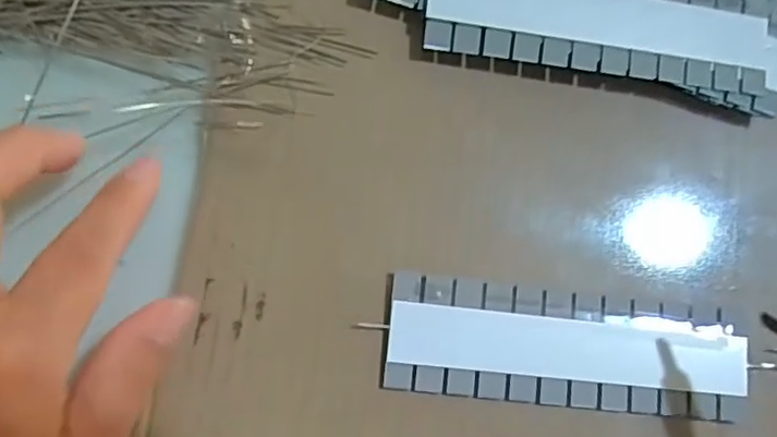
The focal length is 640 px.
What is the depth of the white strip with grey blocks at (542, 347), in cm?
22.3
